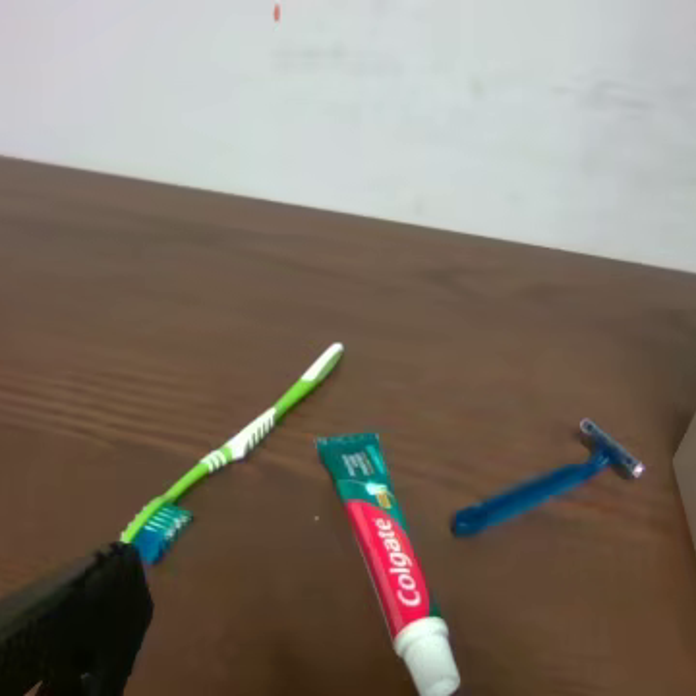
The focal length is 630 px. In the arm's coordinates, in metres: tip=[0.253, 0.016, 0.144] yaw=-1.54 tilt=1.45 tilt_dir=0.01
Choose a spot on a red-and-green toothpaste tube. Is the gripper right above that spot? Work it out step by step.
Red-and-green toothpaste tube: at (385, 561)
Spot straight below the gripper: below the picture
Gap right in the picture ≈ 0.003 m
Gap up in the picture ≈ 0.110 m
Picture right, in the arm's axes = (cos(yaw), sin(yaw)) = (cos(-1.54), sin(-1.54)) = (0.031, -1.000)
Picture up, in the arm's axes = (-sin(yaw), cos(yaw)) = (1.000, 0.031)
Move = gap right × picture right + gap up × picture up = 0.003 × (0.031, -1.000) + 0.110 × (1.000, 0.031) = (0.110, 0.000) m
Goal = tip + move = (0.253, 0.016) + (0.110, 0.000) = (0.363, 0.016) m
Distance to move = √(0.110² + 0.000²) = 0.110 m
Lined up (within 0.02 m)? 0.110 ≥ 0.02, so no
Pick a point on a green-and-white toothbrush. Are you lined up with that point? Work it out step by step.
Green-and-white toothbrush: at (242, 445)
Spot straight below the gripper: below the picture
Gap right in the picture ≈ -0.073 m
Gap up in the picture ≈ 0.180 m
Picture right, in the arm's axes = (cos(yaw), sin(yaw)) = (cos(-1.54), sin(-1.54)) = (0.031, -1.000)
Picture up, in the arm's axes = (-sin(yaw), cos(yaw)) = (1.000, 0.031)
Move = gap right × picture right + gap up × picture up = -0.073 × (0.031, -1.000) + 0.180 × (1.000, 0.031) = (0.178, 0.079) m
Goal = tip + move = (0.253, 0.016) + (0.178, 0.079) = (0.431, 0.095) m
Distance to move = √(0.178² + 0.079²) = 0.195 m
Lined up (within 0.02 m)? 0.195 ≥ 0.02, so no
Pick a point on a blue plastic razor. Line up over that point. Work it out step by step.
Blue plastic razor: at (551, 492)
Spot straight below the gripper: below the picture
Gap right in the picture ≈ 0.088 m
Gap up in the picture ≈ 0.175 m
Picture right, in the arm's axes = (cos(yaw), sin(yaw)) = (cos(-1.54), sin(-1.54)) = (0.031, -1.000)
Picture up, in the arm's axes = (-sin(yaw), cos(yaw)) = (1.000, 0.031)
Move = gap right × picture right + gap up × picture up = 0.088 × (0.031, -1.000) + 0.175 × (1.000, 0.031) = (0.178, -0.083) m
Goal = tip + move = (0.253, 0.016) + (0.178, -0.083) = (0.431, -0.067) m
Distance to move = √(0.178² + (-0.083)²) = 0.196 m
Lined up before the move (within 0.02 m)? 0.196 ≥ 0.02, so no
